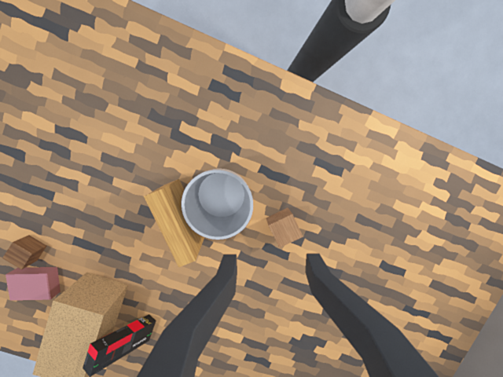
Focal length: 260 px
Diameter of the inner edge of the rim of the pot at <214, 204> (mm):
98
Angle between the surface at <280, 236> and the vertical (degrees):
90
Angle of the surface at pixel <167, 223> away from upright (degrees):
90
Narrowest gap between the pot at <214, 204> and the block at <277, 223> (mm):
42
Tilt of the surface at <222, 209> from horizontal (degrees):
0
